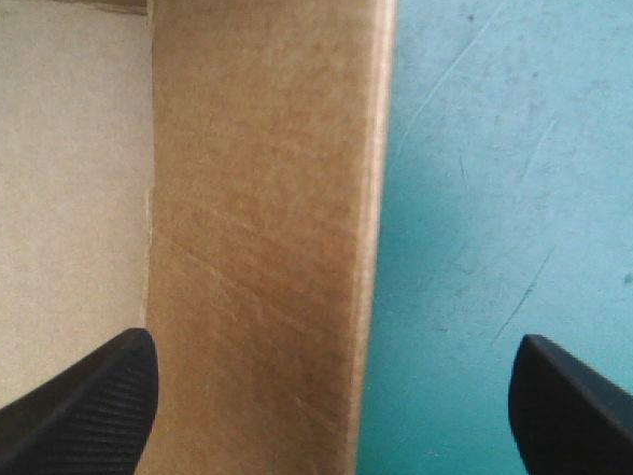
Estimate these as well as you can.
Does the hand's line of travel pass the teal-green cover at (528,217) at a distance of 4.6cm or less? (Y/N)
N

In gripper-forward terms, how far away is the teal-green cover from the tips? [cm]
8.9

